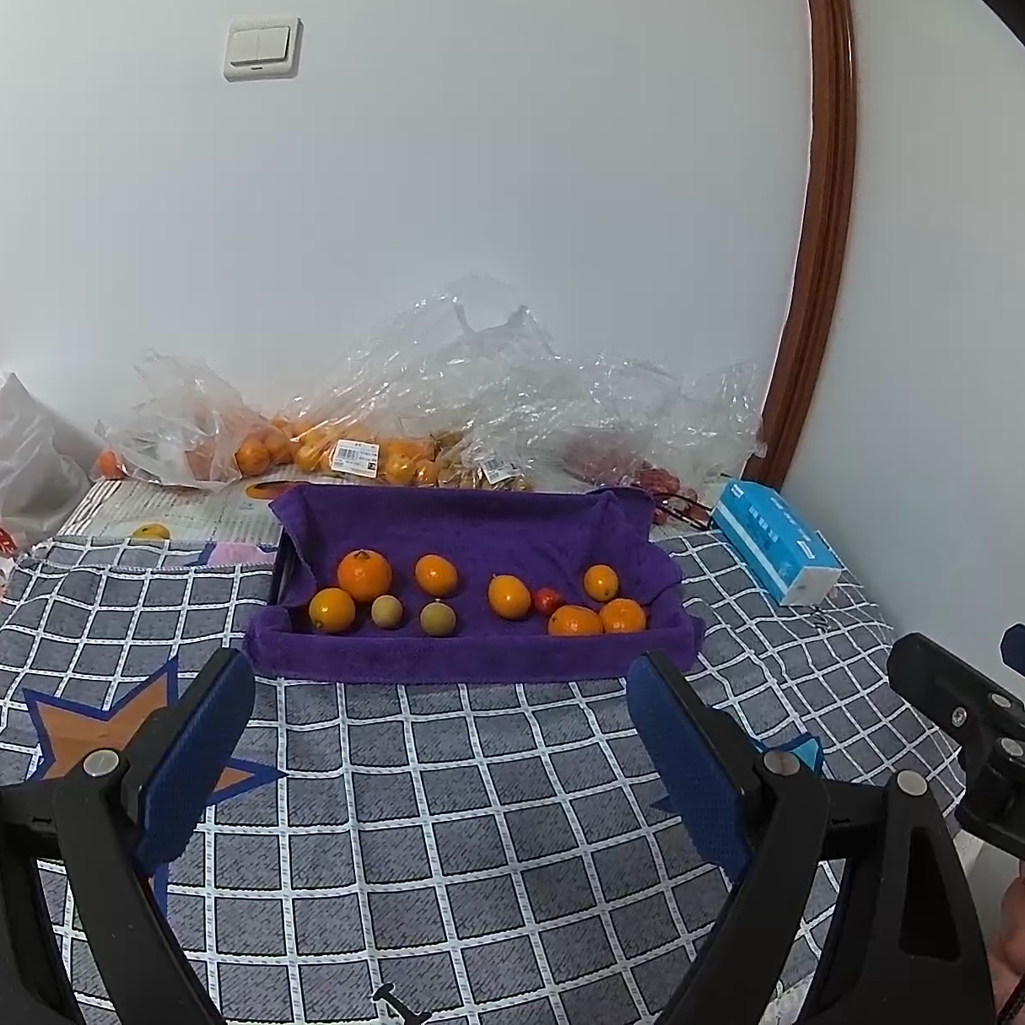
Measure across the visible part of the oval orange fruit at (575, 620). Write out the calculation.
True size ≈ 4.0 cm
Opposite edges: (548, 620), (600, 620)
Size in the image = 600 - 548 = 52 px
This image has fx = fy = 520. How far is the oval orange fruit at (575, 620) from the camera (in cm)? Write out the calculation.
Distance from the camera = focal length * true size / size in the image = 520 * 4.0 / 52 = 40.0 cm
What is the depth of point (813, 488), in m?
0.656
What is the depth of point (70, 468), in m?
0.559
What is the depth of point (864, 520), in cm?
55.2
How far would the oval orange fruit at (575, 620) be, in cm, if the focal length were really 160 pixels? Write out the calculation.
Distance from the camera = focal length * true size / size in the image = 160 * 4.0 / 52 = 12.3 cm
